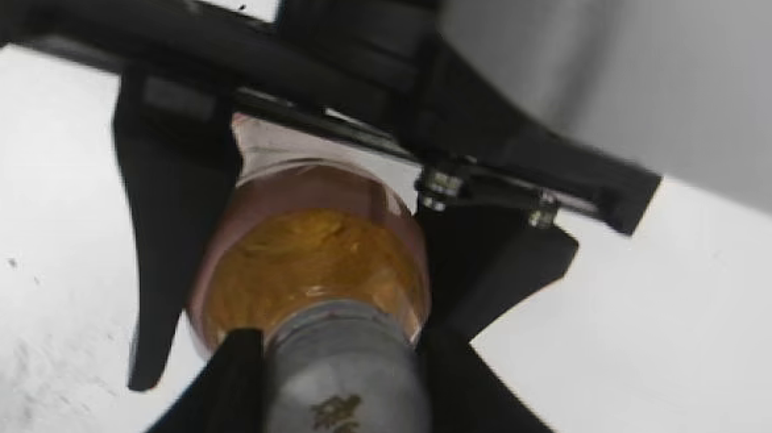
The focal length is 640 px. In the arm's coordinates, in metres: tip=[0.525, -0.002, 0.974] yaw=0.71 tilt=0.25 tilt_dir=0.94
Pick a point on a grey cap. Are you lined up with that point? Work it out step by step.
Grey cap: pixel (344, 416)
Spot straight below the gripper: (347, 382)
Gap right in the picture ≈ -0.006 m
Gap up in the picture ≈ 0.007 m (as if seen from straight overhead; perspective puts the point's pixel below the landing spot)
Picture right, in the arm's axes = (cos(yaw), sin(yaw)) = (cos(0.71), sin(0.71)) = (0.758, 0.652)
Picture up, in the arm's axes = (-sin(yaw), cos(yaw)) = (-0.652, 0.758)
Move = gap right × picture right + gap up × picture up = -0.006 × (0.758, 0.652) + 0.007 × (-0.652, 0.758) = (-0.009, 0.001) m
Target = tip + move = (0.525, -0.002) + (-0.009, 0.001) = (0.516, -0.001) m
Distance to move = √((-0.009)² + 0.001²) = 0.009 m
Lined up (within 0.02 m)? 0.009 < 0.02, so yes
